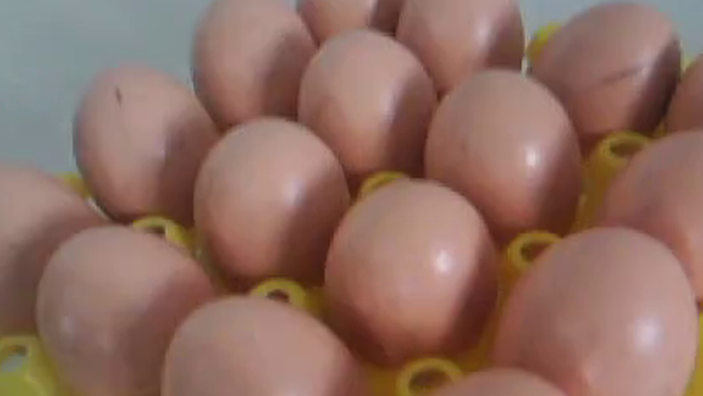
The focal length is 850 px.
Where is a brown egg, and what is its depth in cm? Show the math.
Pixel: (600, 317)
Endpoints: (533, 265), (682, 394)
Size in the image = √((682 − 533)² + (394 − 265)²) = 197 px
Physical size ≈ 3.9 cm
Distance = focal length × physical size / size in the image = 850 × 3.9 / 197 = 16.8 cm
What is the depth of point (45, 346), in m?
0.189
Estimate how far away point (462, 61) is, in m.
0.246
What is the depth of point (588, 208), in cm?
21.5
